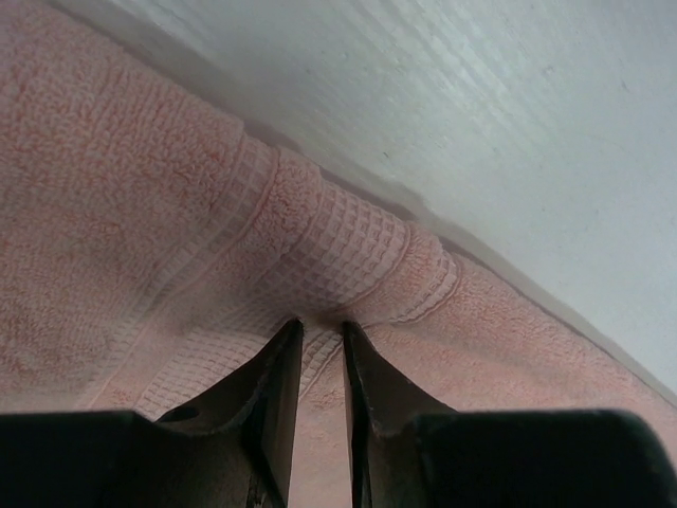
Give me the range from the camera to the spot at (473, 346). About 168 mm.
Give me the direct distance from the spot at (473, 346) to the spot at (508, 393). About 42 mm.
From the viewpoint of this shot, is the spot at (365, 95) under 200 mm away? Yes.
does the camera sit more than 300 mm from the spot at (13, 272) No.
